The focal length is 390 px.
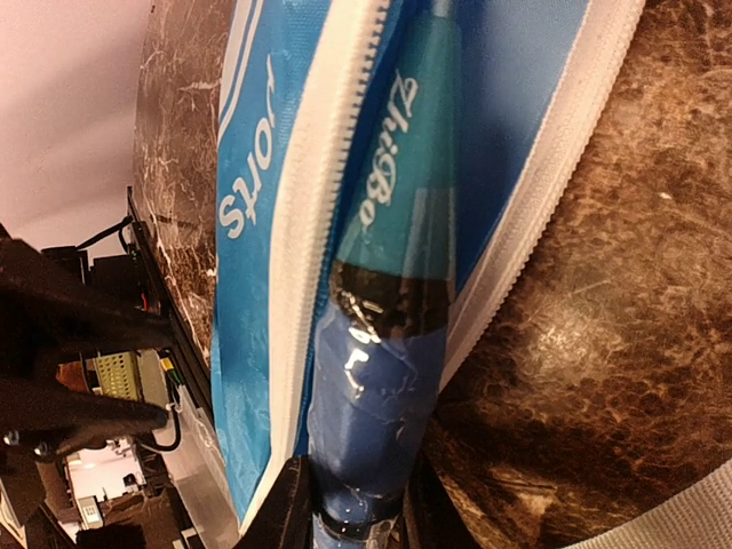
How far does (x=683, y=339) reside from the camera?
0.05 metres

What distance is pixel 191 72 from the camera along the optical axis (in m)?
0.23

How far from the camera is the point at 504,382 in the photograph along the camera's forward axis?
0.267 ft

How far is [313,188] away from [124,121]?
1.880ft

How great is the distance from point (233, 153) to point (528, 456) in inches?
4.69

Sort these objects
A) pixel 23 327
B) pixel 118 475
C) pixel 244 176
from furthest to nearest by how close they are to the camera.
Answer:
pixel 118 475, pixel 23 327, pixel 244 176

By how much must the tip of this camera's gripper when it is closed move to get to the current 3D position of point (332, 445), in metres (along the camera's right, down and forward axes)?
(-0.005, -0.018, -0.020)

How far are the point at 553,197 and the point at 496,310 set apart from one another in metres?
0.03

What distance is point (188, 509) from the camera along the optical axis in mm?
565

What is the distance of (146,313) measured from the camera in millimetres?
133

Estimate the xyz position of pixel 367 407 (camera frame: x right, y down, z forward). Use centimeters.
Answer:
(0.2, 2.4, 6.7)

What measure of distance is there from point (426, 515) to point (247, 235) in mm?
91

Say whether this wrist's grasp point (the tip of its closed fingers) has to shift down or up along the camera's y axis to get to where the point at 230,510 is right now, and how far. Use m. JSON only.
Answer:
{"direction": "down", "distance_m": 0.156}

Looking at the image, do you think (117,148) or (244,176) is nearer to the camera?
(244,176)

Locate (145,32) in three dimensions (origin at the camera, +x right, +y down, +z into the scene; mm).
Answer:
(-290, -335, 416)

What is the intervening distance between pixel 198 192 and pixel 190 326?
112 millimetres

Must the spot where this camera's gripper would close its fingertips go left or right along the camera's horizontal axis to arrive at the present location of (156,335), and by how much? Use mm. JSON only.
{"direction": "left", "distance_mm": 80}

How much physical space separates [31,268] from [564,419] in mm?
176

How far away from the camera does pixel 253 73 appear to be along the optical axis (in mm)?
98

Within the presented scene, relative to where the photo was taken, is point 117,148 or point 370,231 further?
point 117,148

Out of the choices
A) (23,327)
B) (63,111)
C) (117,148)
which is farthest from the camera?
(117,148)

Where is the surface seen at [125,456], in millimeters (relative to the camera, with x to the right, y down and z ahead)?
(-2163, 1707, 2974)

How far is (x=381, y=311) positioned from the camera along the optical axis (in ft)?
0.20

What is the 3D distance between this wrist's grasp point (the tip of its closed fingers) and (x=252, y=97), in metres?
0.11

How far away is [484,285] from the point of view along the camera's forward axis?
7.8cm

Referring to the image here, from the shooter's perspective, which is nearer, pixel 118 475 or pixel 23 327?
pixel 23 327

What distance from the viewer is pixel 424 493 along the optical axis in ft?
0.23
